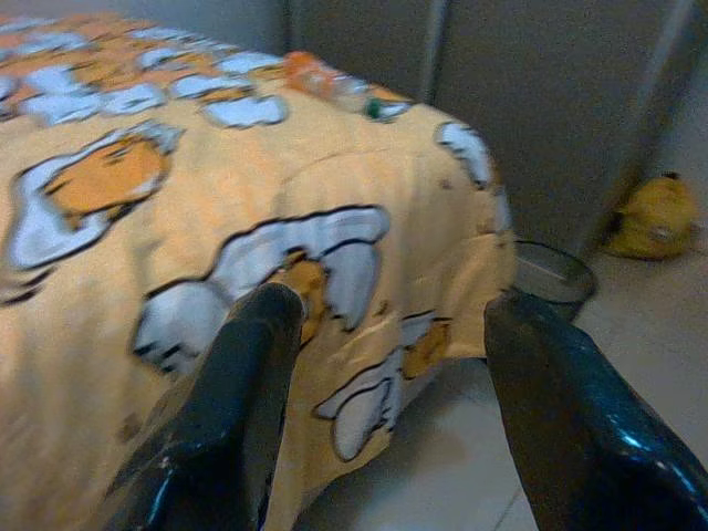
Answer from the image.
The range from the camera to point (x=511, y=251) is 35.3 inches.
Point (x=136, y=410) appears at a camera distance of 13.8 inches.
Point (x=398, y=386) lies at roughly 25.0 inches from the camera.
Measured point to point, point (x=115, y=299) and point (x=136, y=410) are 3.5 inches apart.
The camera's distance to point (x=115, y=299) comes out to 13.5 inches.
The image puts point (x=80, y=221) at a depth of 14.7 inches.
